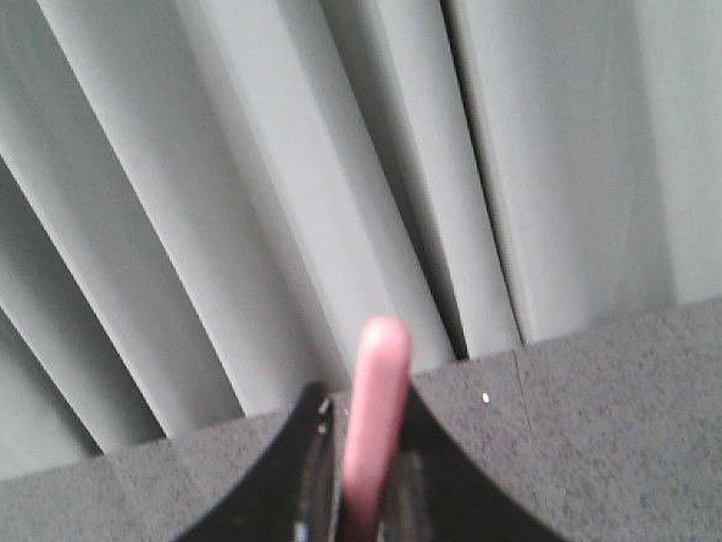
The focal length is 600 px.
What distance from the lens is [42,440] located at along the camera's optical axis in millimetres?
541

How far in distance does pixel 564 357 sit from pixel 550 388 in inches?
1.35

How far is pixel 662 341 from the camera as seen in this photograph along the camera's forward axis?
0.395m

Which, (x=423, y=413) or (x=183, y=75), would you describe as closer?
(x=423, y=413)

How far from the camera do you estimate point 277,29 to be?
1.214 ft

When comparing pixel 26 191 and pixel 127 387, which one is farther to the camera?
pixel 127 387

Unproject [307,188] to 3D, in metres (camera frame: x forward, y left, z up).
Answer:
(0.427, 0.038, 0.059)

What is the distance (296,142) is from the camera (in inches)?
16.08

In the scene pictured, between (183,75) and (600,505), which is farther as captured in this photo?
(183,75)

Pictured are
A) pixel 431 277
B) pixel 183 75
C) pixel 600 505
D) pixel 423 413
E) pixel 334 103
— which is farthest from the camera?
pixel 431 277

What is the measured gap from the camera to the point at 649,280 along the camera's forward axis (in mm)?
456

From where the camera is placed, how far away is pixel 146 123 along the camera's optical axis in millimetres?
416

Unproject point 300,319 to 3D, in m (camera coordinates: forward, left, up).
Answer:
(0.513, 0.052, -0.041)

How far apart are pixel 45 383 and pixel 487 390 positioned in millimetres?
383

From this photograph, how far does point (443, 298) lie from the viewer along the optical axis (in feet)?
1.539

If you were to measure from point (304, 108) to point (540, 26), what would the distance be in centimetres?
15.7

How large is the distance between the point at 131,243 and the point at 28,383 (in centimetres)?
16.7

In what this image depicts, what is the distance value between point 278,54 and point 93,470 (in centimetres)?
37.5

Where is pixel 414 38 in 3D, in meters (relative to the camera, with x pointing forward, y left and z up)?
(0.373, -0.033, 0.145)

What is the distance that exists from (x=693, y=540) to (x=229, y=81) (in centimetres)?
37.9

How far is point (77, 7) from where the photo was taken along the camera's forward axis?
37.9 centimetres

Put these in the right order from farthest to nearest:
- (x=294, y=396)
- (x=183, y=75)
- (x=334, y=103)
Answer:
(x=294, y=396)
(x=183, y=75)
(x=334, y=103)

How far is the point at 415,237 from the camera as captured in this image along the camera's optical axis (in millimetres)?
456
